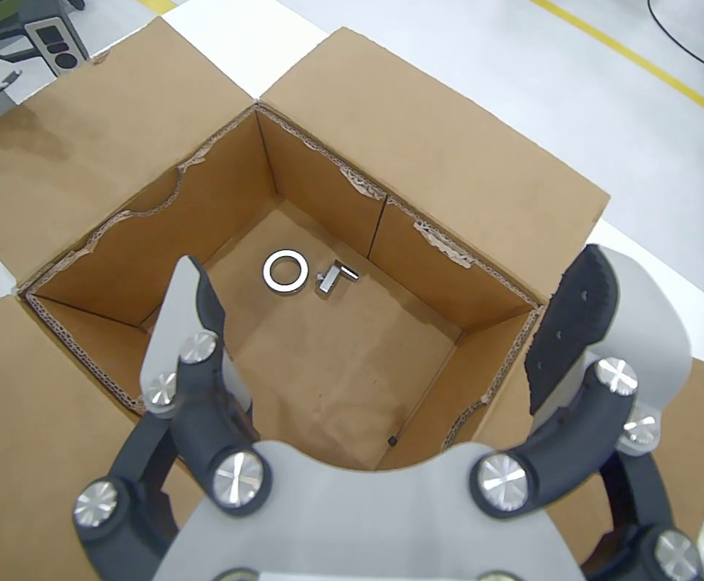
Query: The small metal bracket at pixel (332, 275) or point (317, 118), farther from camera?
Result: small metal bracket at pixel (332, 275)
Query: how far is it the small metal bracket at pixel (332, 275) to point (636, 301)
Use millimeters.
Result: 341
Query: Give me the depth of point (554, 269). Use millimeters.
Result: 261
Query: What's the camera depth reading for point (342, 307) in millimeters?
Result: 414
